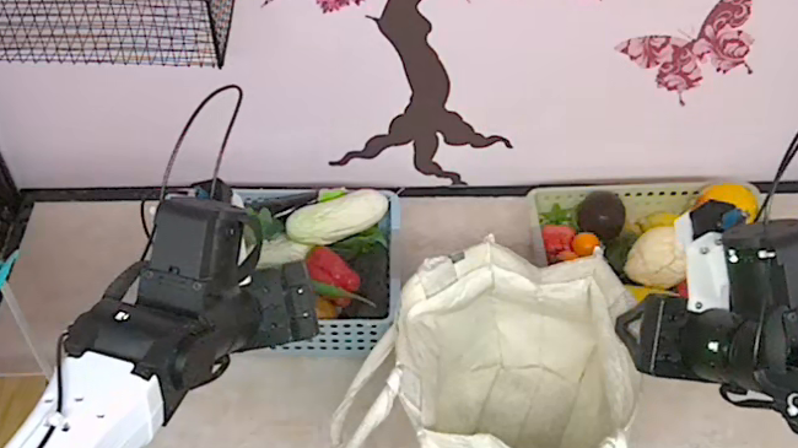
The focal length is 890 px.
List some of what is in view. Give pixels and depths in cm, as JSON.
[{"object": "red bell pepper", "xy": [323, 263], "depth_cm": 106.3}, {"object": "pale green napa cabbage", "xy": [330, 217], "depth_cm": 107.1}]
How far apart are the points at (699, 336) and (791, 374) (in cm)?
11.9
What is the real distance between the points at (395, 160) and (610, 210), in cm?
30.4
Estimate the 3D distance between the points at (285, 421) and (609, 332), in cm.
38.5
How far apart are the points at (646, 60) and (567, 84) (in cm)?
10.2
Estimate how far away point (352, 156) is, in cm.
123.5
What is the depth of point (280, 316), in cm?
74.7
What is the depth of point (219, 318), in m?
0.669
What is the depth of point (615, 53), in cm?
112.6
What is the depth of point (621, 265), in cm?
104.6
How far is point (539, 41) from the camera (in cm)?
111.6
